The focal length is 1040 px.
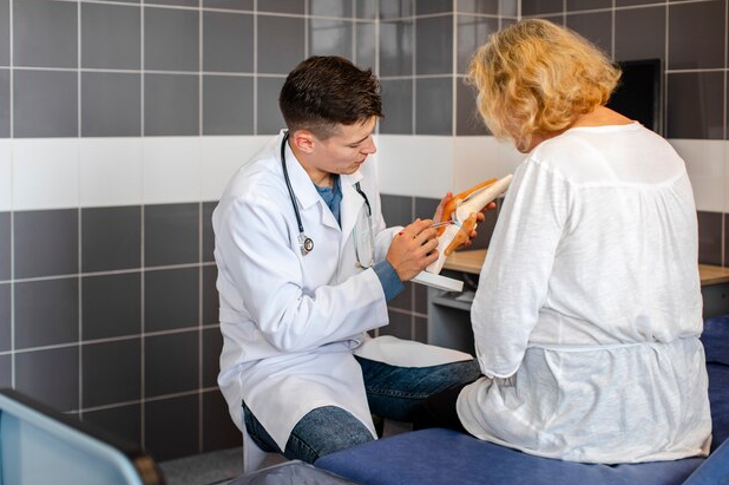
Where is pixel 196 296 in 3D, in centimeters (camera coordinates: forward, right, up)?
(410, -66, -21)

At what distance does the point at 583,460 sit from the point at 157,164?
233 centimetres

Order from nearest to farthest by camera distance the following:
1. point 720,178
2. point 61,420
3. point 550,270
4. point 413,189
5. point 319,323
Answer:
1. point 61,420
2. point 550,270
3. point 319,323
4. point 720,178
5. point 413,189

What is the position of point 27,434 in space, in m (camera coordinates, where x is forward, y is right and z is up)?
(1.34, -0.43, -0.25)

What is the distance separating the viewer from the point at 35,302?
12.2 ft

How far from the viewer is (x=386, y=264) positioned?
8.37 feet

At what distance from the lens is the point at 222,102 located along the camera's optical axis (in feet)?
13.3

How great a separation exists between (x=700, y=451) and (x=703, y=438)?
0.03 metres

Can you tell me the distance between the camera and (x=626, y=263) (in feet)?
6.51

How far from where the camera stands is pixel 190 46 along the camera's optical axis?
156 inches

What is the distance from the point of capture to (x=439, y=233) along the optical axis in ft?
8.82

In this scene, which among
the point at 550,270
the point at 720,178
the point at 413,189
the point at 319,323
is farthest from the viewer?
the point at 413,189

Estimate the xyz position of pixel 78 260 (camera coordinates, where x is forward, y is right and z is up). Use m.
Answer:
(3.80, -1.05, -0.06)

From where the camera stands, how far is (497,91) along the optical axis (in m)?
2.15

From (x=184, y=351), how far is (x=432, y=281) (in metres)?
1.69

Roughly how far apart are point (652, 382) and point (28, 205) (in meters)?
2.43

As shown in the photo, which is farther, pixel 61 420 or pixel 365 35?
pixel 365 35

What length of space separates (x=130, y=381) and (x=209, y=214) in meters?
0.71

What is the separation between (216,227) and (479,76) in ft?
2.59

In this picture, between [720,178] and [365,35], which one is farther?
[365,35]

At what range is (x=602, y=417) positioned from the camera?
206 cm

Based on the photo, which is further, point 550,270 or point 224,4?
point 224,4

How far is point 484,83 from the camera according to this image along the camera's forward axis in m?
2.18
